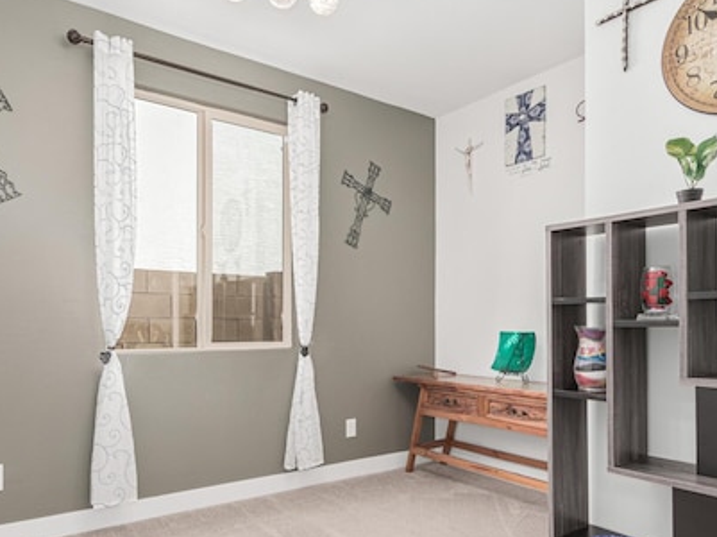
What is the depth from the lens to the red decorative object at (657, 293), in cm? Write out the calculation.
Edge pixels: (658, 266), (656, 315)
Physical span across the line of sight ~ 18.2 cm
Span in the image = sqrt((658 - 656)**2 + (315 - 266)**2) = 49 px
Focal length ~ 570 px
Depth = focal length * physical span / span in the image = 570 * 18.2 / 49 = 211.7 cm
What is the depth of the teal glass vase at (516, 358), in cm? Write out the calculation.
Edge pixels: (514, 330), (514, 378)
Physical span across the line of sight ~ 30.4 cm
Span in the image = 378 - 330 = 48 px
Depth = focal length * physical span / span in the image = 570 * 30.4 / 48 = 361.0 cm
